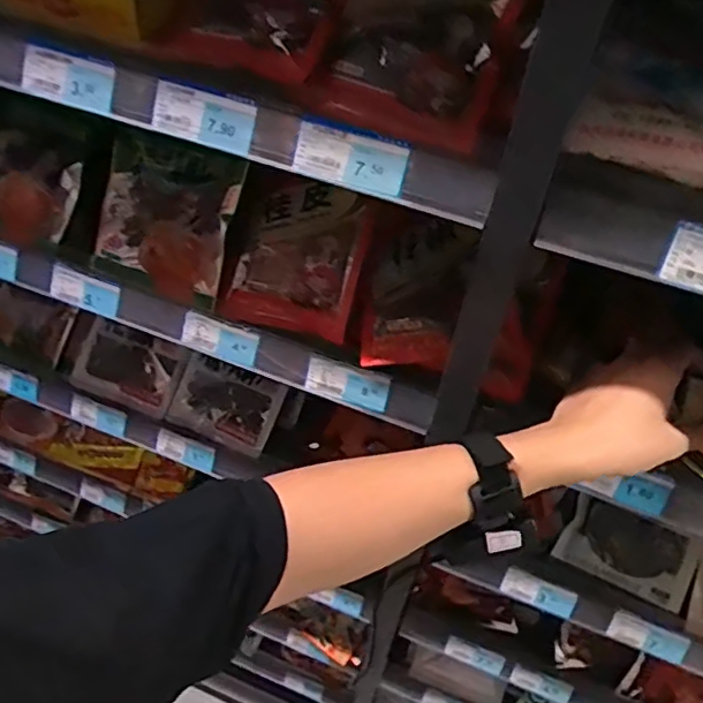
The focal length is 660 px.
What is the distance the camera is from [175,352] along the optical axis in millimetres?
802

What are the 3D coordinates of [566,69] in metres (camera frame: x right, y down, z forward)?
(0.116, -0.153, 0.358)

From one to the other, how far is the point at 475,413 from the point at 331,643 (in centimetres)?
62.1

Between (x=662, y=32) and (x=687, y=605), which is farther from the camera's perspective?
(x=687, y=605)

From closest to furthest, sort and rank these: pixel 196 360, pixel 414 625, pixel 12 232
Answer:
pixel 12 232, pixel 196 360, pixel 414 625

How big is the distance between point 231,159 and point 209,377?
28.3cm

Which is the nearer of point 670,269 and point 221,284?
point 670,269

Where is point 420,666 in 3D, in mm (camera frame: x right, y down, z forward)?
(106, 486, 1019)

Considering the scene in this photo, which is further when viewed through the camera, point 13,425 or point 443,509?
point 13,425

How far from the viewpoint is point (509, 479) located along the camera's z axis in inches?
17.59

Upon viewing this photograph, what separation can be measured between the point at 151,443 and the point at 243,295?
0.884 ft

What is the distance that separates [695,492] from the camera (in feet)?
1.72

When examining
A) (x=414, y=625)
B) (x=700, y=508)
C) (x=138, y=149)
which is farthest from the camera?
(x=414, y=625)

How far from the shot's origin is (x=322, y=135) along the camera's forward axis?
0.44 metres

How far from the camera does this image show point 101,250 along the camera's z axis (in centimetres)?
61.5

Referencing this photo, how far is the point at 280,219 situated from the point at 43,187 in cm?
23.6

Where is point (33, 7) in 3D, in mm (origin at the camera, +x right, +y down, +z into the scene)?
(-215, -233, 448)

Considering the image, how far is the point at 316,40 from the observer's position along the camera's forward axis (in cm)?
43.8

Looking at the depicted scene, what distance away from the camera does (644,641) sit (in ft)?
2.25

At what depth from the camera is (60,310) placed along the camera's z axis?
0.77m

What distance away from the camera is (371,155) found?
0.44m

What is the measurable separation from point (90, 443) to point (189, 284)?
1.521 ft

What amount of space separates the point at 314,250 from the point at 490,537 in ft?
0.96
